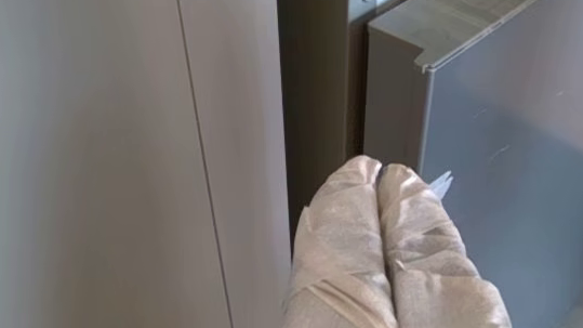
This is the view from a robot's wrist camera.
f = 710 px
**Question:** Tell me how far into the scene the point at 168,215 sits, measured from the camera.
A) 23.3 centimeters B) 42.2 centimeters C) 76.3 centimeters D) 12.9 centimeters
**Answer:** B)

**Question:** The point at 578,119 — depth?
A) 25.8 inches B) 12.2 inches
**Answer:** A)

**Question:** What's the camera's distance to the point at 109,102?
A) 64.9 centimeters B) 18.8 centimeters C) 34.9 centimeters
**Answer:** C)

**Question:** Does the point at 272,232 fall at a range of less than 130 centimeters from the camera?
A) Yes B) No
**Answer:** A)

